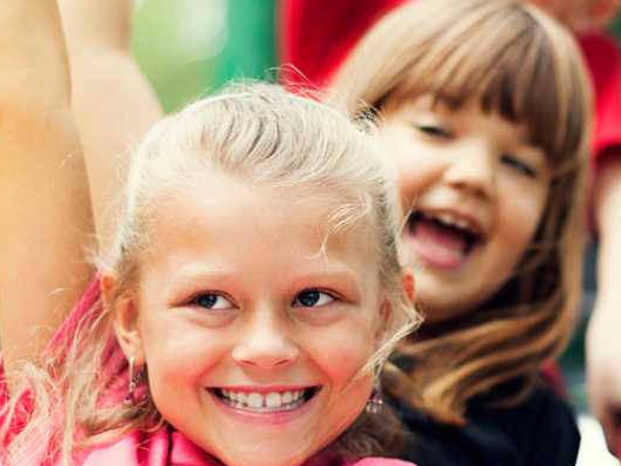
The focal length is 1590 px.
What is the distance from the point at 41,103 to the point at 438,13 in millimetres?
567

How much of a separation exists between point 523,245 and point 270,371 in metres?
0.64

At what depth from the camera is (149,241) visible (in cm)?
120

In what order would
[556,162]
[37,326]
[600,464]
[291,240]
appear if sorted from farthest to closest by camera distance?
[600,464] → [556,162] → [37,326] → [291,240]

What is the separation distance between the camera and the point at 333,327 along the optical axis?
116cm

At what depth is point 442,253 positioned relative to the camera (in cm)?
173

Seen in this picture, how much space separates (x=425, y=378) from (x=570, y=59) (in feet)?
1.25

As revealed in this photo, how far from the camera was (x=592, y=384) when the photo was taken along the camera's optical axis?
1.82 m

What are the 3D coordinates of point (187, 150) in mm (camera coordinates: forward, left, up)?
(1198, 92, 62)

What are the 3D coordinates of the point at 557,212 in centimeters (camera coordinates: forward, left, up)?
(179, -28, 2)

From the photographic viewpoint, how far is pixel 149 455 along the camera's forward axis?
1.24 metres

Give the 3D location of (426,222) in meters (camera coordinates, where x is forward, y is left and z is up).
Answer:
(1.73, -0.13, 0.01)

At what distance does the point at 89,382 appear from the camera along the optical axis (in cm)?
130

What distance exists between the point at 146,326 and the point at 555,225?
0.72 meters

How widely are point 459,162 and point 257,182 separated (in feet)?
1.88

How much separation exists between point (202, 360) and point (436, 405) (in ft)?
1.57

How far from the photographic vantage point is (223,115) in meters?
1.22

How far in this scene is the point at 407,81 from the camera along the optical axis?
1.73 m

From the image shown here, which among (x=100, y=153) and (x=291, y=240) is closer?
(x=291, y=240)

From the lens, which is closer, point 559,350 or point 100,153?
point 100,153

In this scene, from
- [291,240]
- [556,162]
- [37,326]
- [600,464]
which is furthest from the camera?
[600,464]

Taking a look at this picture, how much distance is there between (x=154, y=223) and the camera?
119 centimetres

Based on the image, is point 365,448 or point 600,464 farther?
point 600,464
